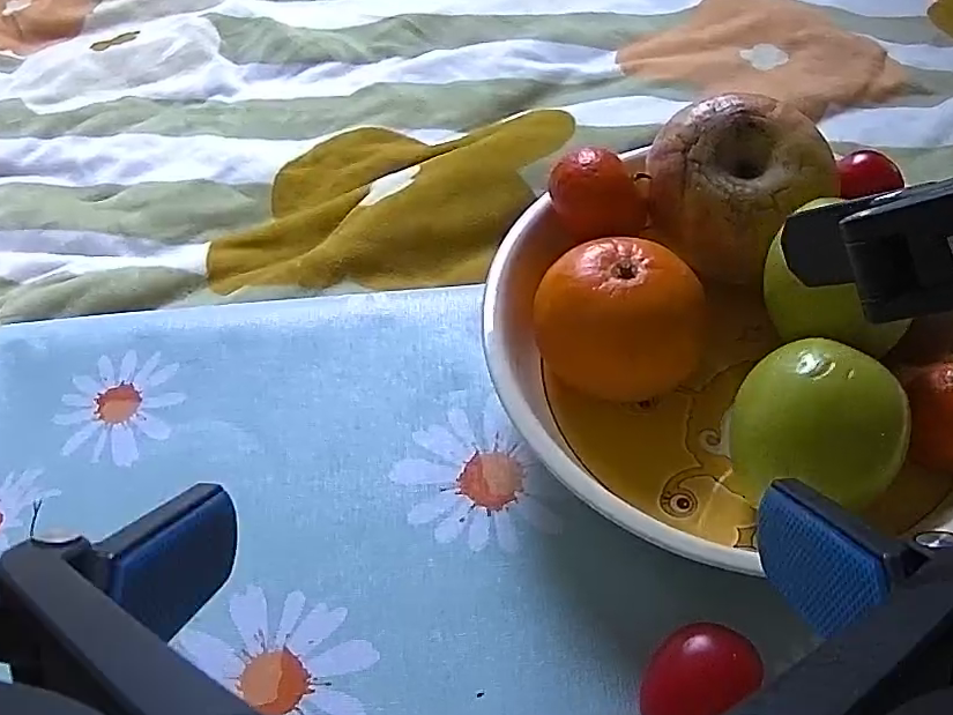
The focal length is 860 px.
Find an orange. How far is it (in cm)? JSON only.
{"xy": [622, 312], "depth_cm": 26.3}
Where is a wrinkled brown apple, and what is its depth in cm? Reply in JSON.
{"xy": [730, 166], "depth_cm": 29.0}
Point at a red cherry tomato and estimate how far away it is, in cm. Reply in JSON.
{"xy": [705, 667], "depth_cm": 20.1}
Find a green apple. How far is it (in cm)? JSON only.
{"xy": [820, 411], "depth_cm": 21.6}
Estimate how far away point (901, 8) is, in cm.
89.8
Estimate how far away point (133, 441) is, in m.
0.287
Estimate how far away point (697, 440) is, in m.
0.273
